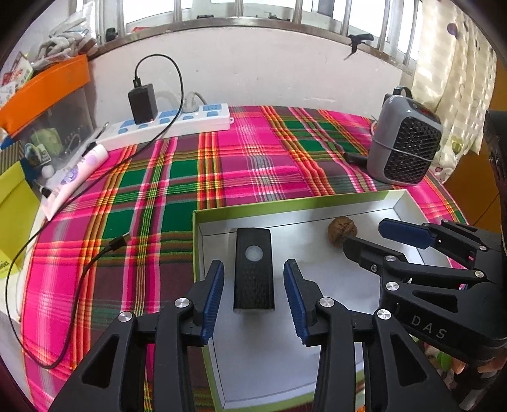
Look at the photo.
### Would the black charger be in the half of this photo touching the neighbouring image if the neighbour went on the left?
Yes.

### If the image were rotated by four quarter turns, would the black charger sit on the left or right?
Left.

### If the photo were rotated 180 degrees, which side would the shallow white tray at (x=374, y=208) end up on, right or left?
Left.

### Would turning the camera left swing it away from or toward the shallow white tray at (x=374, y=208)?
Away from.

